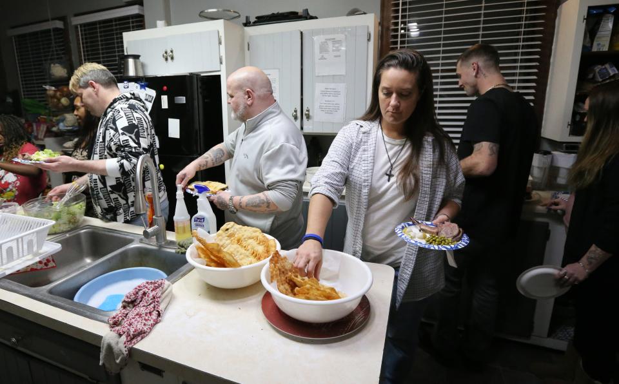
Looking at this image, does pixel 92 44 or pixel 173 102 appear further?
pixel 92 44

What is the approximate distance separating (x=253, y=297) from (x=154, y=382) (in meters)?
0.34

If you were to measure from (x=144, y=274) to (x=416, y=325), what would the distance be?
1126mm

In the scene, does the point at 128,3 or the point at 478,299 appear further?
the point at 128,3

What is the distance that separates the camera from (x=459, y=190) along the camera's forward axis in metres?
1.36

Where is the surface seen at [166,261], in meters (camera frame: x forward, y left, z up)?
(1.44, 0.59, -0.29)

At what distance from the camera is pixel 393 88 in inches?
46.2

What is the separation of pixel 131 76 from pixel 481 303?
306cm

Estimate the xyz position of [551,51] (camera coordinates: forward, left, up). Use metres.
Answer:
(2.40, -1.66, 0.96)

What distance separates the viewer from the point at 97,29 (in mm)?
3988

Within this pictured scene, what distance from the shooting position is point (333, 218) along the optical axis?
8.02ft

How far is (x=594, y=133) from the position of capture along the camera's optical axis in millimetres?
1530

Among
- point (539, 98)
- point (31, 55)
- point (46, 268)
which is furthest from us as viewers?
point (31, 55)

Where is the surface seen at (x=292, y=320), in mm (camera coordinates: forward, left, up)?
(943, 46, -346)

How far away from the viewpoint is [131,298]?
1.00 metres

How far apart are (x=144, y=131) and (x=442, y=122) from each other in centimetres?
210

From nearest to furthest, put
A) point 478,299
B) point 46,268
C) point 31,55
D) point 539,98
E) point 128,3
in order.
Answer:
point 46,268
point 478,299
point 539,98
point 128,3
point 31,55

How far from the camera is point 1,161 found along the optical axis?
7.64ft

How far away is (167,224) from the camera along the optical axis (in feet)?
9.04

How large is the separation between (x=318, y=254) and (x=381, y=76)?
66 cm

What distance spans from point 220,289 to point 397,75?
2.97ft

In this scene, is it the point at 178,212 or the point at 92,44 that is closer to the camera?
the point at 178,212

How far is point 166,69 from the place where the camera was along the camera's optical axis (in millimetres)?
2957
